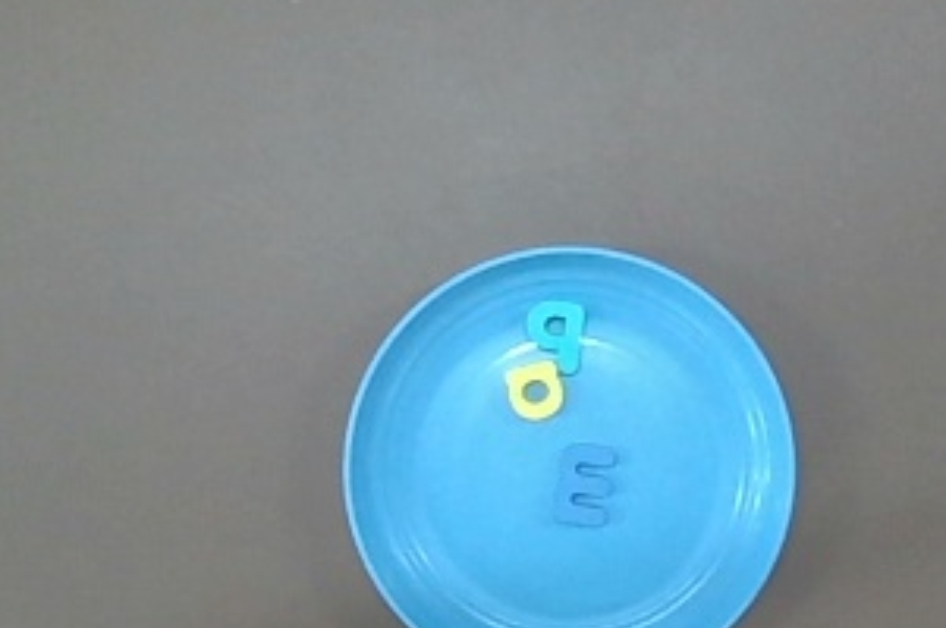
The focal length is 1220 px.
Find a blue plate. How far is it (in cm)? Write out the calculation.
Position in the image: (567, 525)
Endpoints: (347, 471), (793, 471)
Apparent size = 793 - 347 = 446 px
True size ≈ 19.5 cm
Distance from the camera = focal length × true size / apparent size = 1220 × 19.5 / 446 = 53.3 cm
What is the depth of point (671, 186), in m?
0.542
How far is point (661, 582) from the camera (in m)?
0.555
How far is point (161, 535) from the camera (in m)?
0.564
